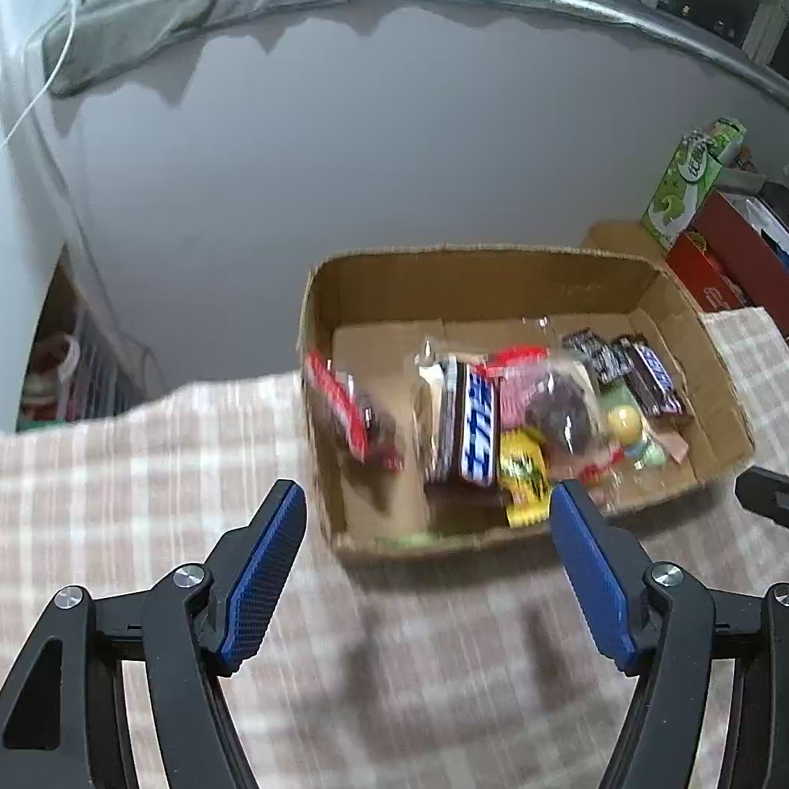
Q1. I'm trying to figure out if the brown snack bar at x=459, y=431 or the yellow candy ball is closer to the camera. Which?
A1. the brown snack bar

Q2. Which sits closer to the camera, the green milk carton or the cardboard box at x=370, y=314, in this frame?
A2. the cardboard box

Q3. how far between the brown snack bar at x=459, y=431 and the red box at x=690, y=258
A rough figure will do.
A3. 781 mm

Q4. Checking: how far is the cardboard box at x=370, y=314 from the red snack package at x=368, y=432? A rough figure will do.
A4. 111 mm

